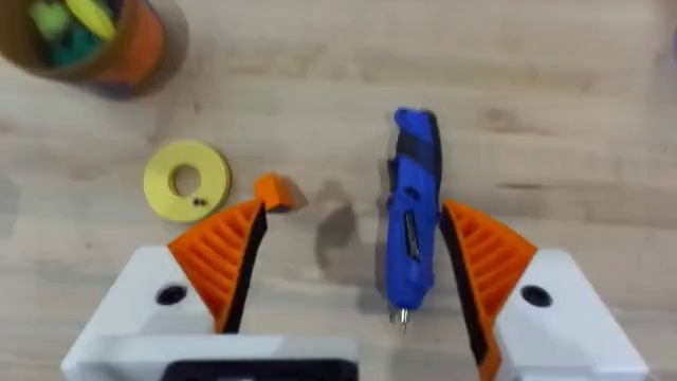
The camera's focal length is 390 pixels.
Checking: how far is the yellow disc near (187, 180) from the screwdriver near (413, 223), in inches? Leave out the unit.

9.7

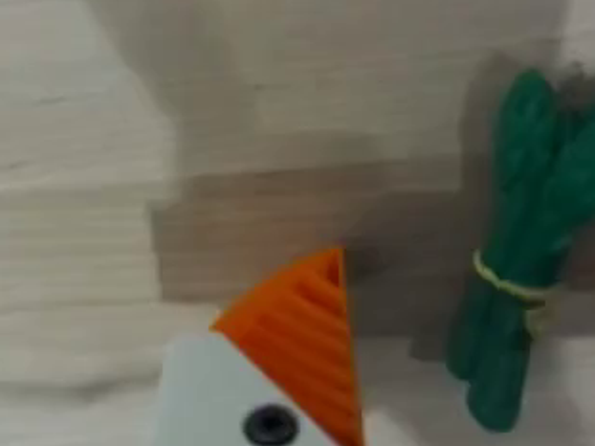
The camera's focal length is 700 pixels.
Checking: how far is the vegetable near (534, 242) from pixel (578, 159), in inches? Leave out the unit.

0.8

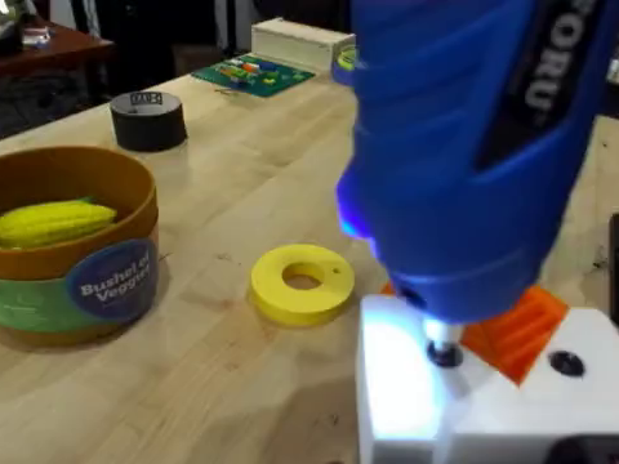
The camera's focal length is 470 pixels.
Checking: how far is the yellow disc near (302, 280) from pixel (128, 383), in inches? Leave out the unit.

6.3

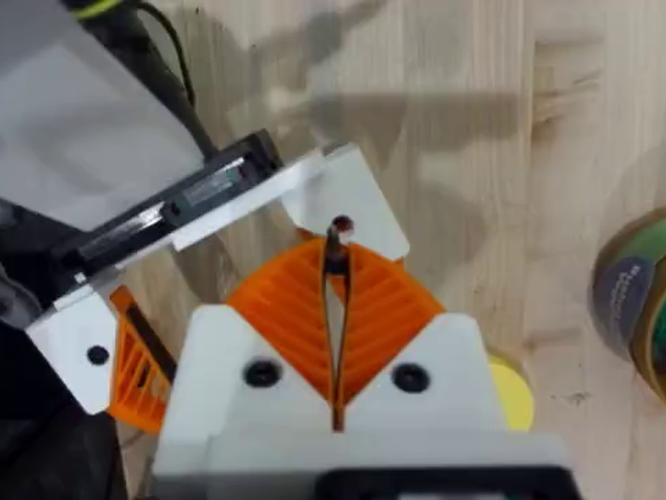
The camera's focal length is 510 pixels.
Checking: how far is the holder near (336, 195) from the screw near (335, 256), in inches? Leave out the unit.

1.7

